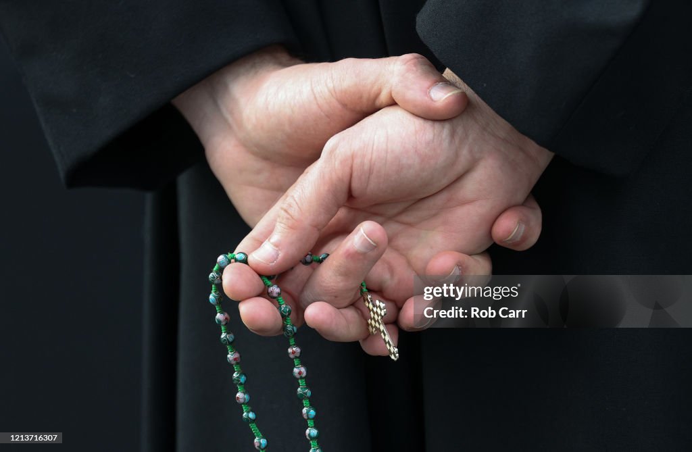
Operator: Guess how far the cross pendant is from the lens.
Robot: 20in.
